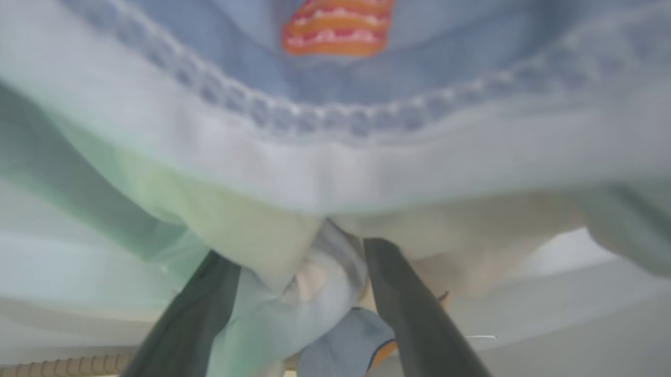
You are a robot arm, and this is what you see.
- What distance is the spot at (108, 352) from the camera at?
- Approximately 17.5cm.
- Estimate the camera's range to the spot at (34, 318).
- It's 13.7cm away.
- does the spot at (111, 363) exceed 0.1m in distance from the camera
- Yes.
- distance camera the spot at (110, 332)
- The camera is 16.4cm from the spot at (110, 332).
